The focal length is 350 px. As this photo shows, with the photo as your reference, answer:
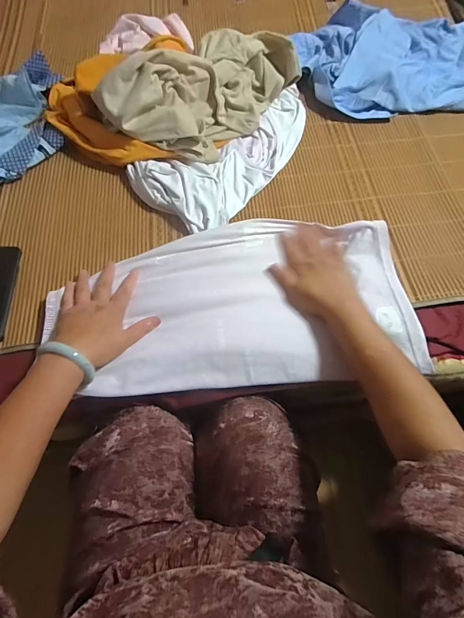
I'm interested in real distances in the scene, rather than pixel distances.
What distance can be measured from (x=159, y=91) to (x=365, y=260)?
0.441m

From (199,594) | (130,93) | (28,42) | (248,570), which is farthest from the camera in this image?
(28,42)

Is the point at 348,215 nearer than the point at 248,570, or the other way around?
the point at 248,570

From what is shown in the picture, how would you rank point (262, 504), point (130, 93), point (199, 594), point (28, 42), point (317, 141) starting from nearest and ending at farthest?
point (199, 594) < point (262, 504) < point (130, 93) < point (317, 141) < point (28, 42)

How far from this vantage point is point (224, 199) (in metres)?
0.596

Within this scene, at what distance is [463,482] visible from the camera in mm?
305

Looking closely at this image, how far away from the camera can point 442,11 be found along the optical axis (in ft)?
2.846

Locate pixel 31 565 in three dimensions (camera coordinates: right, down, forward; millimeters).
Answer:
(-427, 546, 745)

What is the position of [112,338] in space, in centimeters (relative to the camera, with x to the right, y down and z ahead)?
(-15.8, 3.9, 46.5)

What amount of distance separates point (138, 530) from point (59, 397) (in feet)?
0.670

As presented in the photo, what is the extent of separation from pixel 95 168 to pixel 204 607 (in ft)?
2.198

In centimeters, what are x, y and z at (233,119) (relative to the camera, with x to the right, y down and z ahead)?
(0.3, -36.7, 68.0)

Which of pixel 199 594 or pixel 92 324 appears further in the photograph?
pixel 92 324

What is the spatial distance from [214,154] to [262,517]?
59.1 centimetres

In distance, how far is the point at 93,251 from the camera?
580 mm

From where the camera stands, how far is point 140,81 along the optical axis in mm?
571

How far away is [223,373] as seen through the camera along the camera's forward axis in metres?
0.485

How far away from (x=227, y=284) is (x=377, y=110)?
52.2 centimetres

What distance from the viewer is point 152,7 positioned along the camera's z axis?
2.937 ft

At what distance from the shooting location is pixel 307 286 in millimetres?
510

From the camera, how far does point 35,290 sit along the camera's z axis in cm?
54.1

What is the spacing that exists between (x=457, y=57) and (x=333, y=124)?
13.28 inches

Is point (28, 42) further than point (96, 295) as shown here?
Yes
